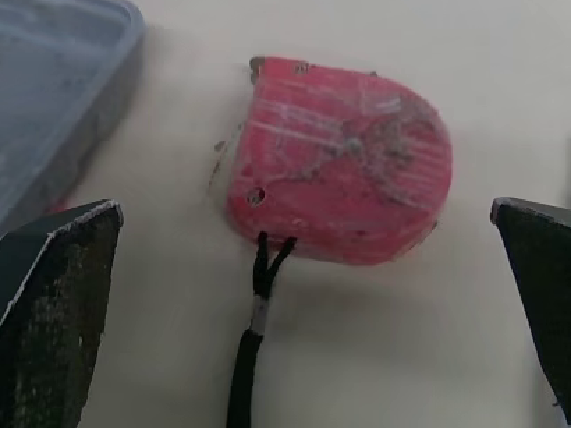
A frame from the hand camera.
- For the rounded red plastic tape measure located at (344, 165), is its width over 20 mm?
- Yes.
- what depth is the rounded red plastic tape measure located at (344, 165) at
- It's about 14.6 cm away.
